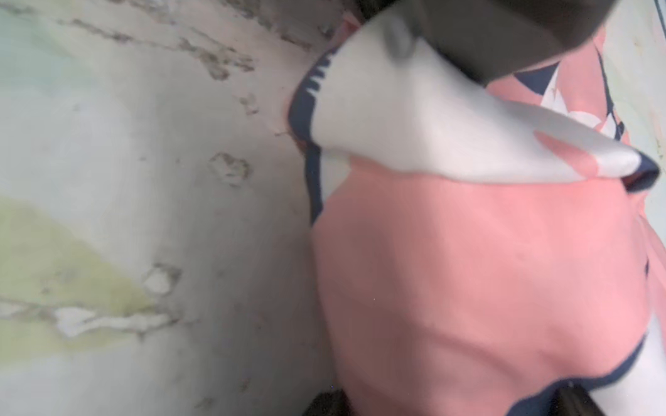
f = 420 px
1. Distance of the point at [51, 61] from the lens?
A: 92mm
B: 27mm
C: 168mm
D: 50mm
A: 92mm
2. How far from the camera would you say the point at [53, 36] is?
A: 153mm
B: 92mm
B: 92mm
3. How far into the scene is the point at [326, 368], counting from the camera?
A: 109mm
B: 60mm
A: 109mm
